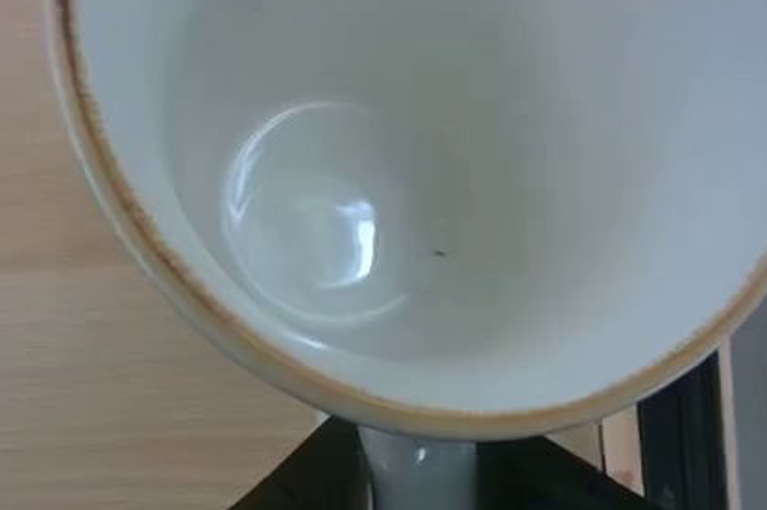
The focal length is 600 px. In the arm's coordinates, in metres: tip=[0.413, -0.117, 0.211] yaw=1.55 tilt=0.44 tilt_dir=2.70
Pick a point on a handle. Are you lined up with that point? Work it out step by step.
Handle: pixel (418, 468)
Going straight down, the gripper lands at: (410, 419)
Gap right in the image ~ -0.006 m
Gap up in the image ~ -0.004 m
Image right, in the arm's axes = (cos(yaw), sin(yaw)) = (cos(1.55), sin(1.55)) = (0.021, 1.000)
Image up, in the arm's axes = (-sin(yaw), cos(yaw)) = (-1.000, 0.021)
Move = gap right * image right + gap up * image up = -0.006 * (0.021, 1.000) + (-0.004) * (-1.000, 0.021) = (0.004, -0.006) m
New position = tip + move = (0.413, -0.117) + (0.004, -0.006) = (0.417, -0.123) m
Length of the move = sqrt(0.004**2 + (-0.006)**2) = 0.007 m
Lined up (within 0.02 m)? 0.007 < 0.02, so yes
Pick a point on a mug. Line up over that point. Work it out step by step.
Mug: pixel (455, 185)
Going straight down, the gripper lands at: (410, 419)
Gap right in the image ~ 0.014 m
Gap up in the image ~ 0.047 m
Image right, in the arm's axes = (cos(yaw), sin(yaw)) = (cos(1.55), sin(1.55)) = (0.021, 1.000)
Image up, in the arm's axes = (-sin(yaw), cos(yaw)) = (-1.000, 0.021)
Move = gap right * image right + gap up * image up = 0.014 * (0.021, 1.000) + 0.047 * (-1.000, 0.021) = (-0.047, 0.015) m
New position = tip + move = (0.413, -0.117) + (-0.047, 0.015) = (0.366, -0.102) m
Length of the move = sqrt((-0.047)**2 + 0.015**2) = 0.049 m
Already lined up (within 0.02 m)? 0.049 >= 0.02, so no
